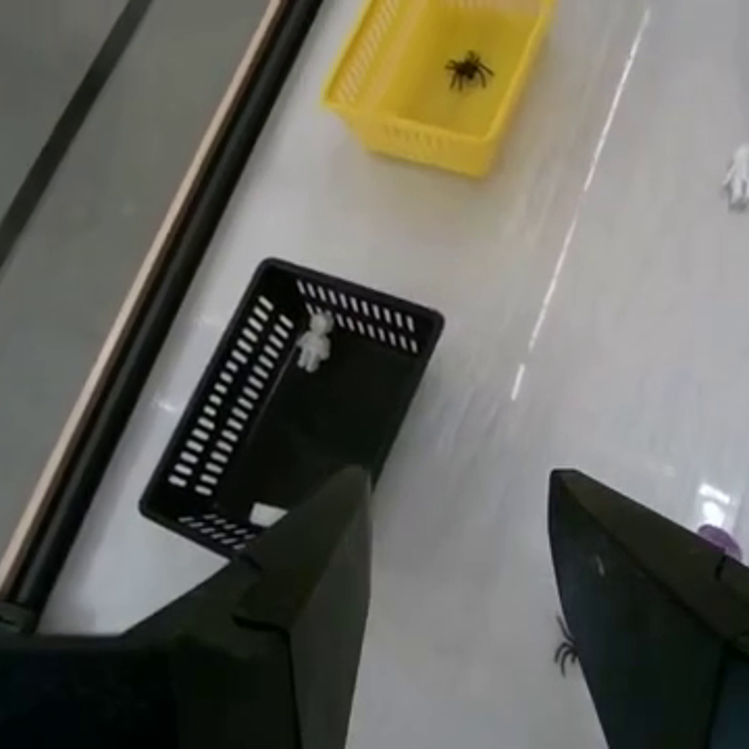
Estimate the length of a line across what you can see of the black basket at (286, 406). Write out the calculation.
Real size ≈ 15.6 cm
Edge pixels: (225, 556), (360, 286)
Size in pixels = sqrt((360 - 225)^2 + (556 - 286)^2) = 302 px
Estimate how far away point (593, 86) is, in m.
0.438
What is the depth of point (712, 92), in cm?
42.0
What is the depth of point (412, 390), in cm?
34.6
